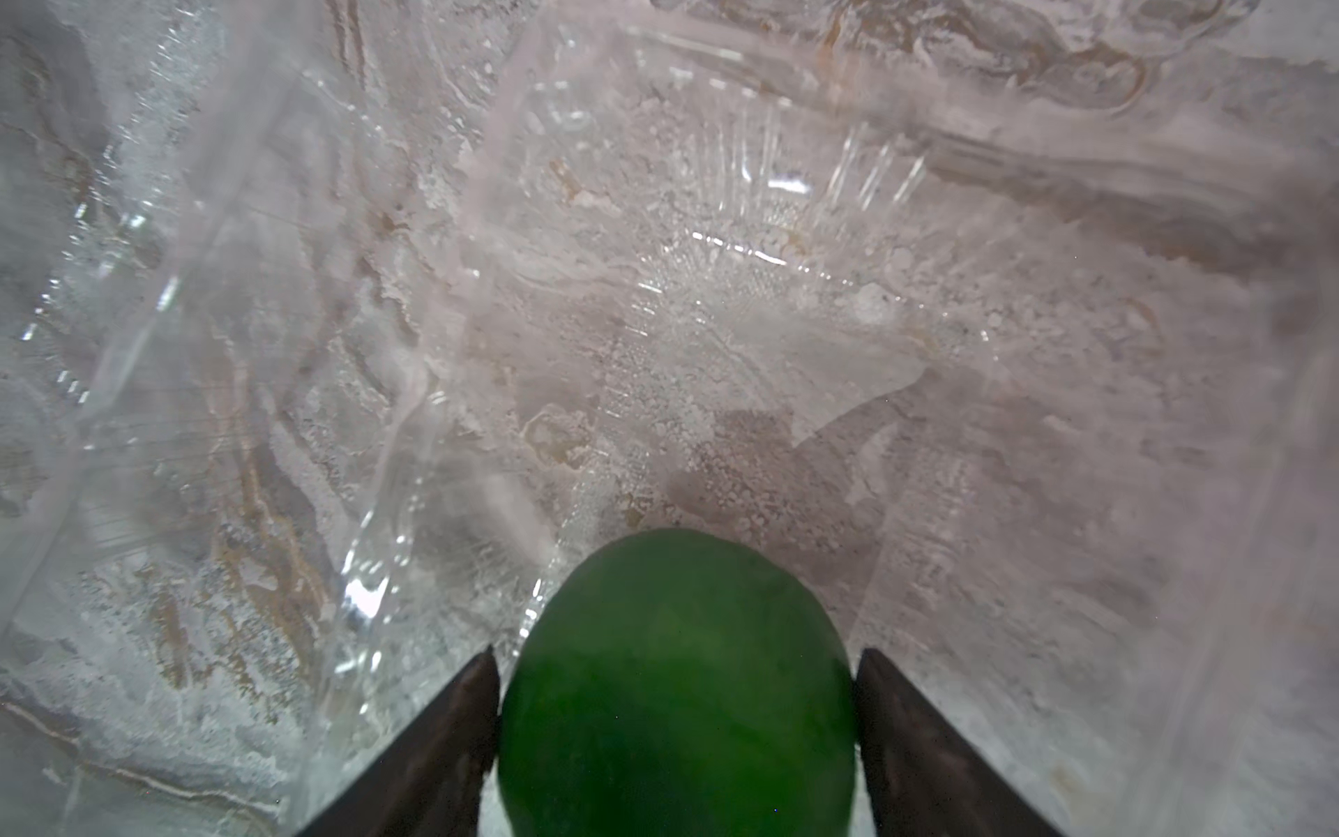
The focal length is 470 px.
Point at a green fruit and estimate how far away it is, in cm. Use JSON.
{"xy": [681, 713], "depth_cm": 7.5}
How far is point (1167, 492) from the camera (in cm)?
11.4
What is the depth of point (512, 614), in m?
0.142
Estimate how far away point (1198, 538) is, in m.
0.114
